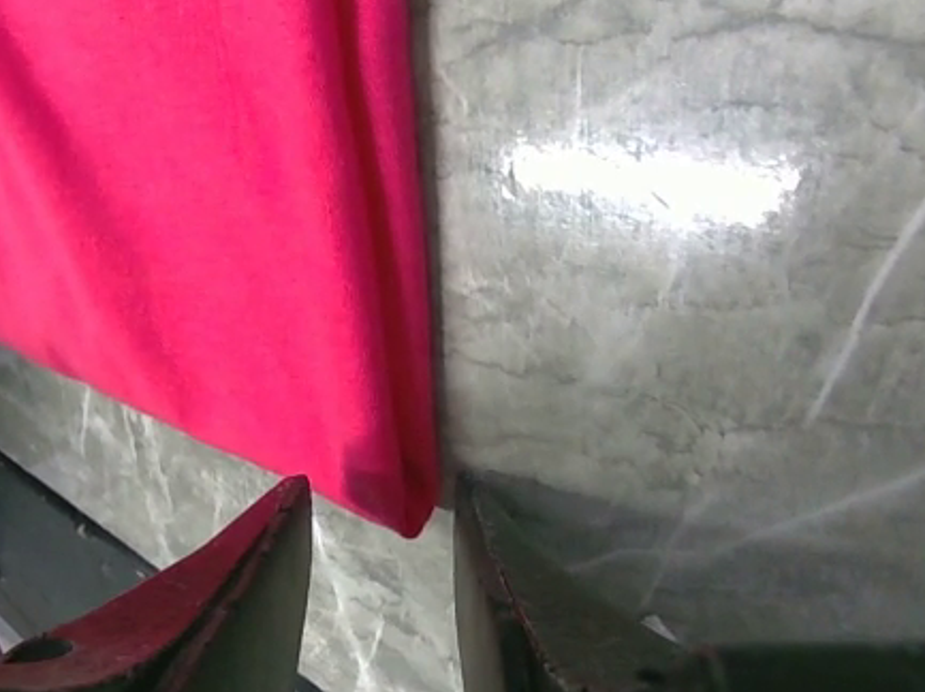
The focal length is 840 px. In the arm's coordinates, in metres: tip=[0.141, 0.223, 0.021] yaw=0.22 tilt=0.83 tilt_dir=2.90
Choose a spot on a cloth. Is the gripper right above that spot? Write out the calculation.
Cloth: at (133, 97)
Spot straight below the gripper: (381, 500)
Error right in the picture ≈ -0.066 m
Error up in the picture ≈ 0.060 m
Picture right, in the arm's axes = (cos(yaw), sin(yaw)) = (cos(0.22), sin(0.22)) = (0.976, 0.218)
Picture up, in the arm's axes = (-sin(yaw), cos(yaw)) = (-0.218, 0.976)
Move = error right × picture right + error up × picture up = -0.066 × (0.976, 0.218) + 0.060 × (-0.218, 0.976) = (-0.077, 0.044) m
Target = tip + move = (0.141, 0.223) + (-0.077, 0.044) = (0.064, 0.267) m
Length of the move = √((-0.077)² + 0.044²) = 0.089 m
Lined up (within 0.02 m)? 0.089 ≥ 0.02, so no
